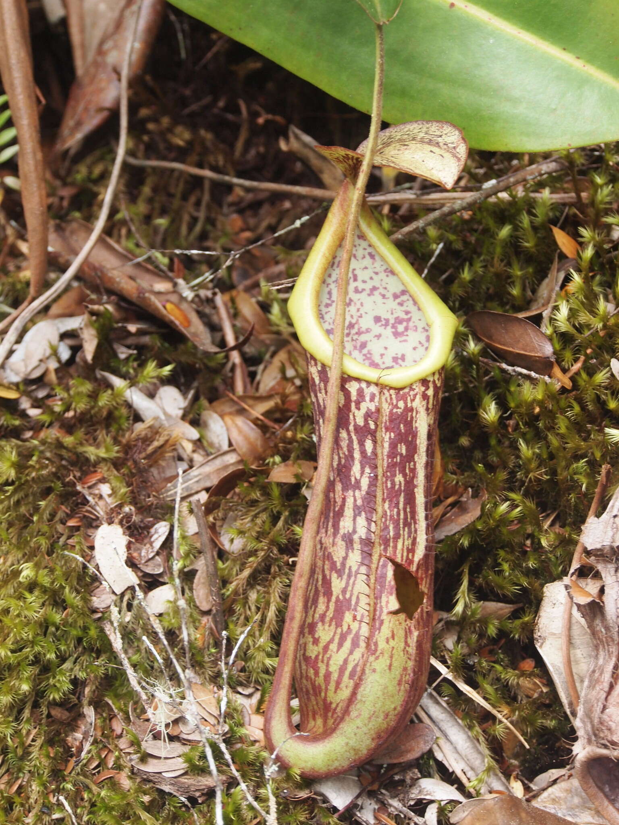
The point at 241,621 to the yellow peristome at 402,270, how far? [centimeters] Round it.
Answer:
12 cm.
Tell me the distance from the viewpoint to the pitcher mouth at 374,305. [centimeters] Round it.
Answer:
28 cm.
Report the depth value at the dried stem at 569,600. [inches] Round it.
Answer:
11 in.
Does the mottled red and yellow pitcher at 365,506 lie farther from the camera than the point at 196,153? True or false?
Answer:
False.
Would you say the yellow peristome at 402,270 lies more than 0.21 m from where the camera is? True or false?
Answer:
True.
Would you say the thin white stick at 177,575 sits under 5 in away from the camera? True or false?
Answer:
False.
